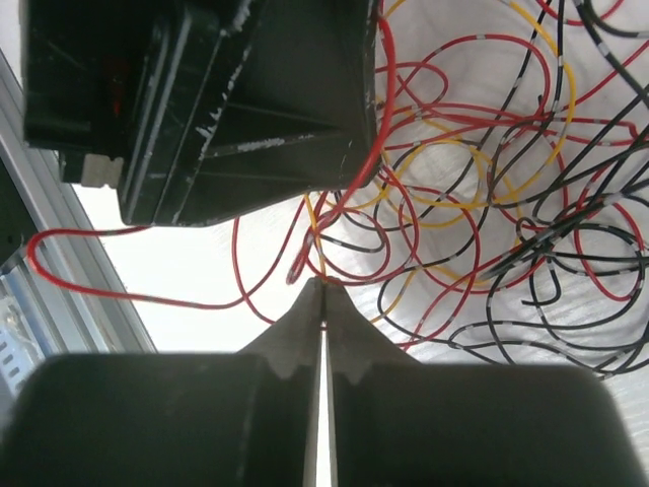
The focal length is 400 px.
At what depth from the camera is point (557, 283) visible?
0.15m

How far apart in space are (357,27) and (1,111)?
0.29 meters

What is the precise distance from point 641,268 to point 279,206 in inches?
5.79

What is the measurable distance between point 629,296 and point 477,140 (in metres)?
0.08

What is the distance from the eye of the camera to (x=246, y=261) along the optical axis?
0.665 ft

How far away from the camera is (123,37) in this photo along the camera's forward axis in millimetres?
62

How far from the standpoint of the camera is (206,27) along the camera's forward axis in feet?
0.18

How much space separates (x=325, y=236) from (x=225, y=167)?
0.317ft

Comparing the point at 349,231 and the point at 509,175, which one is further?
the point at 349,231

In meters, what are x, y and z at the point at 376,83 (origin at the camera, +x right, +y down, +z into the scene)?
(0.022, -0.068, 0.168)

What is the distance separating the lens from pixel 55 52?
0.06m

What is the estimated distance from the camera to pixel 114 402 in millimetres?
31

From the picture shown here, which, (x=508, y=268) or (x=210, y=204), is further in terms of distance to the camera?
(x=508, y=268)

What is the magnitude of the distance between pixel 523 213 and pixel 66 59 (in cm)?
14.8

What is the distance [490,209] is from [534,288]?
3.6 cm

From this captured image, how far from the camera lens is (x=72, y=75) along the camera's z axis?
6.5 centimetres

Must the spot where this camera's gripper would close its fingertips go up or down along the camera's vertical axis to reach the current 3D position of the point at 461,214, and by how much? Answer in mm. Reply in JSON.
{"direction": "up", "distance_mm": 29}

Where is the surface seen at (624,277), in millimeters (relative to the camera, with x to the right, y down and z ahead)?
(109, 13, 141)

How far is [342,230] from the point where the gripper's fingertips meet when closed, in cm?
3.9

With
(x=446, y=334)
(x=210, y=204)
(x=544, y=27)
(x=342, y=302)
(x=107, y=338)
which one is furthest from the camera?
(x=107, y=338)

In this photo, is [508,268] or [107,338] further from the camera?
[107,338]

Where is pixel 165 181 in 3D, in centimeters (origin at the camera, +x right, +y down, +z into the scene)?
(-3.0, -1.2, 7.5)

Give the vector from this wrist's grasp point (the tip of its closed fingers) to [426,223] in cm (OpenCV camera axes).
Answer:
(4.4, -2.5, 1.6)

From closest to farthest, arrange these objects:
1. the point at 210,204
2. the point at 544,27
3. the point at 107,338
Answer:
the point at 210,204 < the point at 544,27 < the point at 107,338

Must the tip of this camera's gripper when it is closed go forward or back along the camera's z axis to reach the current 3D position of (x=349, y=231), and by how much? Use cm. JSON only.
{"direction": "forward", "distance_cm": 2.9}

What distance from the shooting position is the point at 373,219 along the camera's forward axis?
17.4 centimetres

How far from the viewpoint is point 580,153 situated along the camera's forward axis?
14.1 cm
